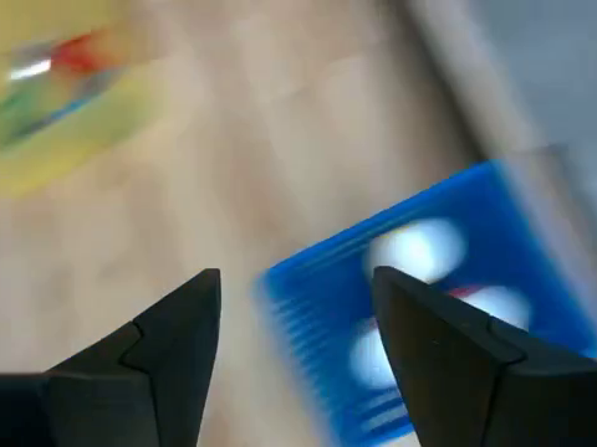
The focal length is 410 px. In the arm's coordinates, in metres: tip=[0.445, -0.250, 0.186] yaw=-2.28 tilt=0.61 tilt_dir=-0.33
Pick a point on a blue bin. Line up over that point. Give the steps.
Blue bin: pixel (519, 236)
Going straight down, the gripper lands at: (349, 298)
Offset right in the picture ≈ 0.098 m
Offset up in the picture ≈ 0.033 m
Picture right, in the arm's axes = (cos(yaw), sin(yaw)) = (cos(-2.28), sin(-2.28)) = (-0.651, -0.759)
Picture up, in the arm's axes = (-sin(yaw), cos(yaw)) = (0.759, -0.651)
Move = offset right · picture right + offset up · picture up = 0.098 · (-0.651, -0.759) + 0.033 · (0.759, -0.651) = (-0.039, -0.096) m
Goal = tip + move = (0.445, -0.250) + (-0.039, -0.096) = (0.406, -0.346) m
Distance to move = √((-0.039)² + (-0.096)²) = 0.104 m
Lined up already (within 0.02 m)? 0.104 ≥ 0.02, so no
